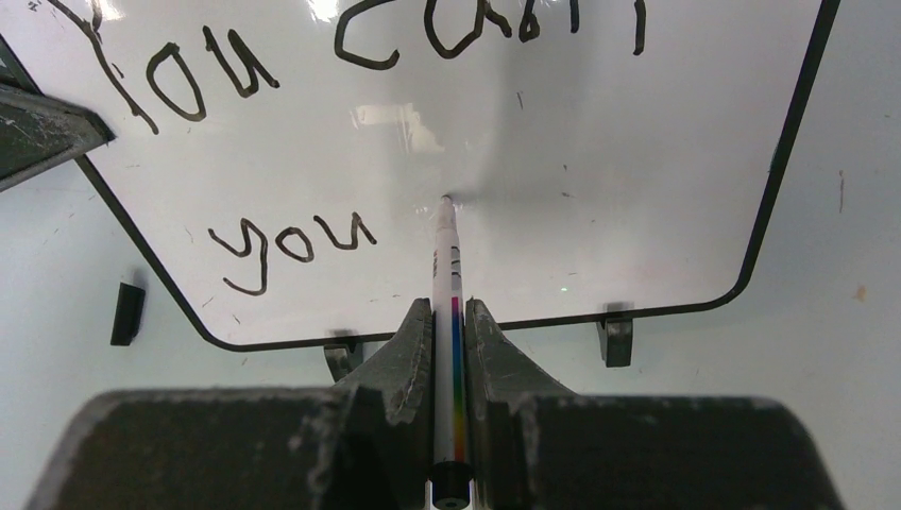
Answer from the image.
(1) What's the lateral misalignment of the whiteboard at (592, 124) relative to the jaws (centimetres)?
Solution: Right: 5.4 cm.
(2) Along the approach axis, how far is the whiteboard ahead of the jaws (centimetres)?
Solution: About 7.0 cm.
(3) How far are the tips of the gripper jaws from the marker (centimetres)?
Solution: About 6.7 cm.
